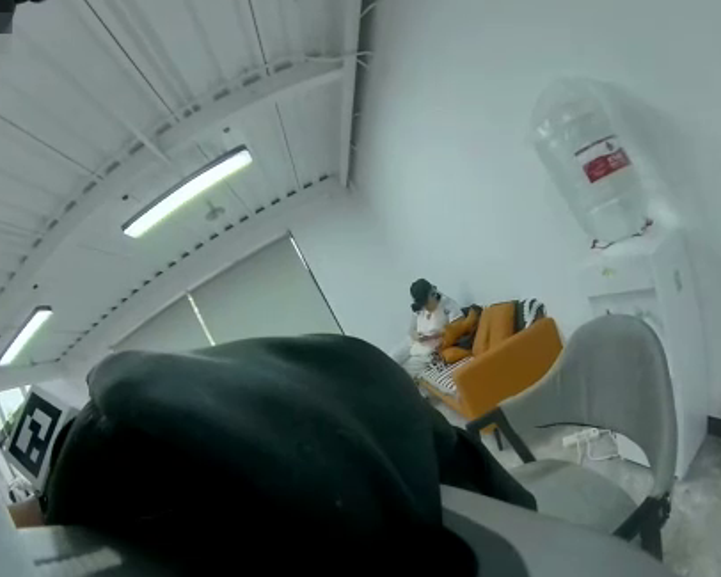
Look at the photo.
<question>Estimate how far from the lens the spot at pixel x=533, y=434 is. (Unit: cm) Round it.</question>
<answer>The depth is 117 centimetres.</answer>
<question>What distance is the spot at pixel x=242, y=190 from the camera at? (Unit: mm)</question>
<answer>Looks like 2965 millimetres.</answer>
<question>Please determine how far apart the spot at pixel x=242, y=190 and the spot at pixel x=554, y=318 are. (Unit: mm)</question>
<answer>It's about 3182 millimetres.</answer>
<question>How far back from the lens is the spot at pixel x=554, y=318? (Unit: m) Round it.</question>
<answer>I'd estimate 1.30 metres.</answer>
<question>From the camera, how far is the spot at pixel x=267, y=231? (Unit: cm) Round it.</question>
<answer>The spot at pixel x=267, y=231 sits about 363 centimetres away.</answer>
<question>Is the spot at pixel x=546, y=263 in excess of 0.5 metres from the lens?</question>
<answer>yes</answer>
